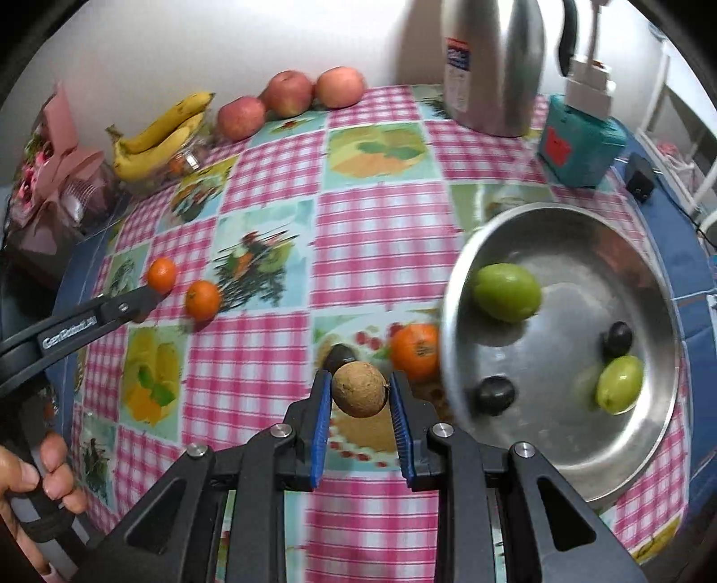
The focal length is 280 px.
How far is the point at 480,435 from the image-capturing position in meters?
0.139

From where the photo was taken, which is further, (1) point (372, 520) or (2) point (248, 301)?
(2) point (248, 301)

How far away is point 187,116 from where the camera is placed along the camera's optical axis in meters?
0.294

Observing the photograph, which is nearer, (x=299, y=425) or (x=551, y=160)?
(x=299, y=425)

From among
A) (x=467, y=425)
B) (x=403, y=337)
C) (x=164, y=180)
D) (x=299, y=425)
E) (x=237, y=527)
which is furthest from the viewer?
(x=164, y=180)

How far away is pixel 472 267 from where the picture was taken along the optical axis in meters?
0.172

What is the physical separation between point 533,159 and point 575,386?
0.814ft

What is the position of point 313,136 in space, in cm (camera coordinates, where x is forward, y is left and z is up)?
(30.2, 5.7, 22.3)

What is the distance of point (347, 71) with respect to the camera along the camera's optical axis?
276mm

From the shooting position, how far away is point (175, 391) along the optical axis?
0.211 meters

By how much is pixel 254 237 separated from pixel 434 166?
0.644 feet

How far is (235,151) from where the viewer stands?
13.09 inches

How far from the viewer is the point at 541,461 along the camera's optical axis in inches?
2.17

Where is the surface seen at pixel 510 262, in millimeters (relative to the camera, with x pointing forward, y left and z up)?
(192, -121, 36)

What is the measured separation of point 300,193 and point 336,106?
7.15 inches

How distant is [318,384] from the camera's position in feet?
0.348

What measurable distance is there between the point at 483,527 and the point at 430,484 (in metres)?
0.025

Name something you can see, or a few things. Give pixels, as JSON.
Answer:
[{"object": "steel bowl", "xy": [582, 471]}]
